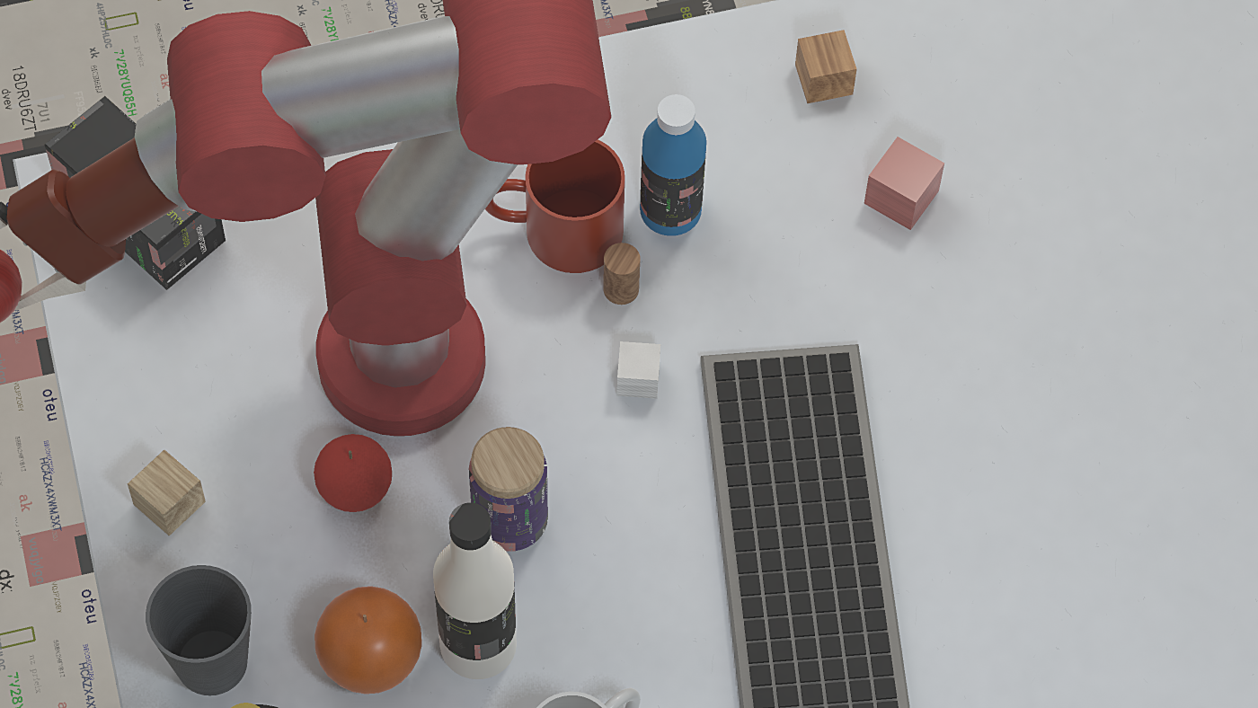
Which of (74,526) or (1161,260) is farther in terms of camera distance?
(74,526)

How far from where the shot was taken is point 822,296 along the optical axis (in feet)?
8.496

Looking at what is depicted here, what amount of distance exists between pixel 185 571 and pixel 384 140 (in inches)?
15.34

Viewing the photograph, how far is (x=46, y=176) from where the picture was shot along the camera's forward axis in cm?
228.2

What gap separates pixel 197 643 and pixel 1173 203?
2.936ft

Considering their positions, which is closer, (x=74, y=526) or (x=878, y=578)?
(x=878, y=578)

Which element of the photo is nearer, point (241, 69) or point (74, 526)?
point (241, 69)

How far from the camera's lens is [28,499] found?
3338mm

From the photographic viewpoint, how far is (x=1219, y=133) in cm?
266.9

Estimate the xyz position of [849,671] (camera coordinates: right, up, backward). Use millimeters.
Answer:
(171, -246, -2418)

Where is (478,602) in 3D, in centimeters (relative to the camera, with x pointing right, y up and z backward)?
(-11.1, -18.3, -230.0)

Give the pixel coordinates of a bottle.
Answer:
[673, 168]

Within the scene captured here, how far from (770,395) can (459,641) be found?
346 millimetres

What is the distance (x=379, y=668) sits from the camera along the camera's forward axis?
2.367 m

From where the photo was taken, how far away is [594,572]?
2471 millimetres

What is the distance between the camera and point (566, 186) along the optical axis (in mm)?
2622

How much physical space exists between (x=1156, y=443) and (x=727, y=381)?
1.155 feet

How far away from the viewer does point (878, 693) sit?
2.410 metres
